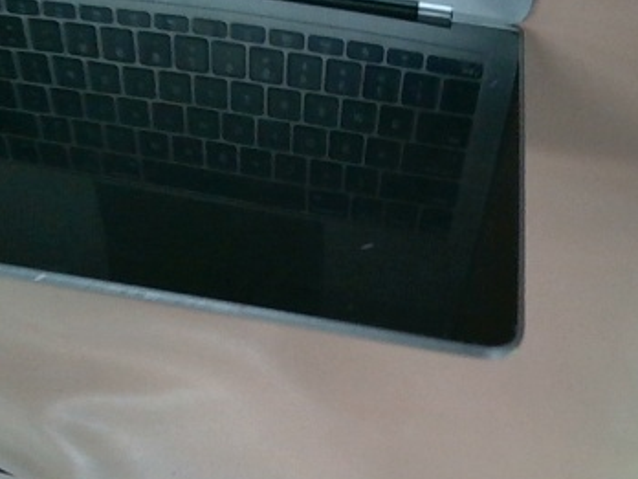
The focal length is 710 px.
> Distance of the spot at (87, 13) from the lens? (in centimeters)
31.3 centimeters or so.
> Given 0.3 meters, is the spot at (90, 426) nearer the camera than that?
no
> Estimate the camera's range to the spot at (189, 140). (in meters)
Somewhere near 0.236 meters.
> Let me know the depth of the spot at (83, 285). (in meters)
I'd say 0.181 meters.
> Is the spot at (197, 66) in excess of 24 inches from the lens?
no
